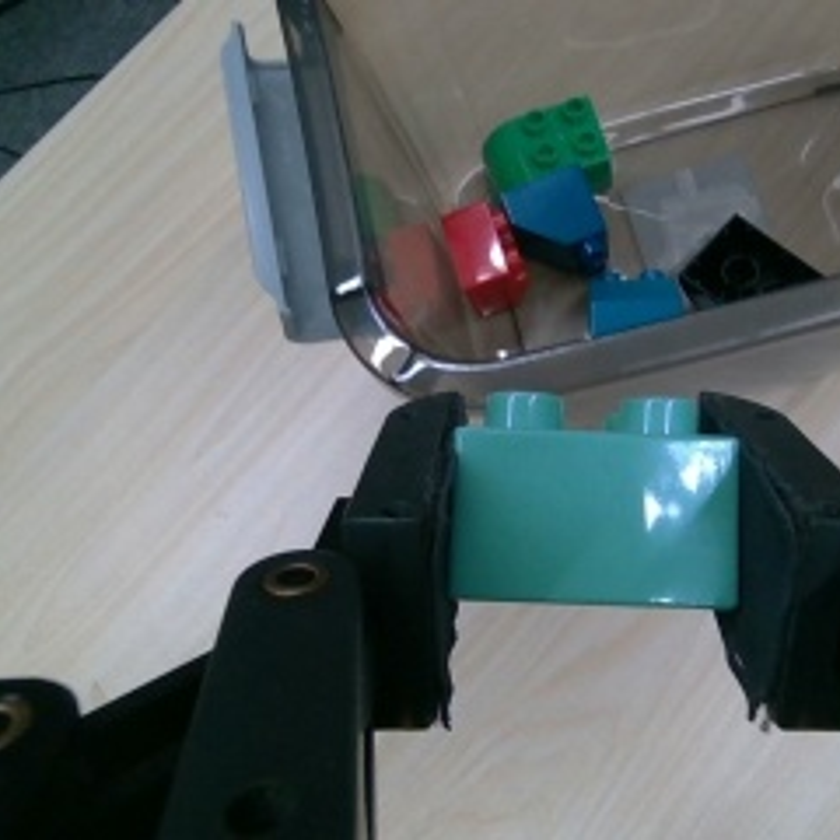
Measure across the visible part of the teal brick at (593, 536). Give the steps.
Real span ≈ 2.0 cm
Edges: (592, 602), (597, 430)
Apparent span = √((597 − 592)² + (602 − 430)²) = 172 px
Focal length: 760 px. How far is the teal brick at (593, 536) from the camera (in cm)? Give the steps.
Depth = focal length × real span ÷ apparent span = 760 × 2.0 ÷ 172 = 8.8 cm
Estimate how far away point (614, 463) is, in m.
0.09
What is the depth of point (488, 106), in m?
0.30
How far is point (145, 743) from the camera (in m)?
0.06
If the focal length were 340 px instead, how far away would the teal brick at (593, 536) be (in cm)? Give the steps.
Depth = focal length × real span ÷ apparent span = 340 × 2.0 ÷ 172 = 4.0 cm
